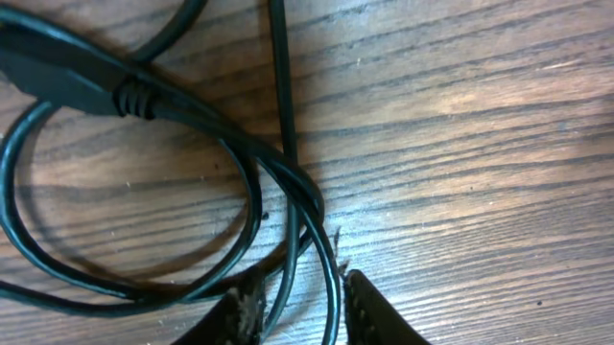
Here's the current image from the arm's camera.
| estimated depth of the plug @ (66, 78) | 3.2 in |
| line length the spot at (204, 29) to the plug @ (66, 78) | 1.5 in |
| depth at the spot at (344, 95) | 3.9 in |
| excess range of the spot at (577, 211) relative to the spot at (117, 81) | 1.7 in |
| camera proximity the spot at (66, 284) vs the spot at (204, 29) | The spot at (204, 29) |
| camera range to the spot at (230, 145) | 3.8 in |
| the spot at (71, 80) depth value | 3.2 in |
